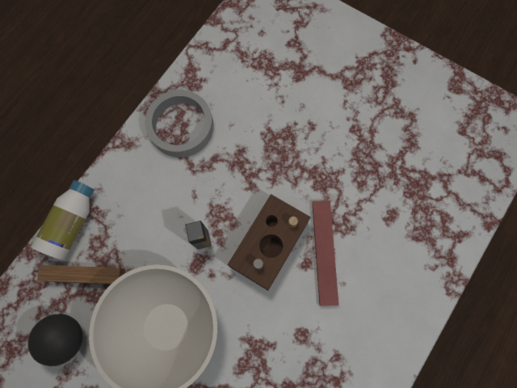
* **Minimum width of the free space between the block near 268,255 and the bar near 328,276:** 8 millimeters
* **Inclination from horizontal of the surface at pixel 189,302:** 52 deg
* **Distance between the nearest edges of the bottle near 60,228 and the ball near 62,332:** 69 millimeters
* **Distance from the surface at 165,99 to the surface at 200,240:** 224 millimeters
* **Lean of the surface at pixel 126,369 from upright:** 31 deg
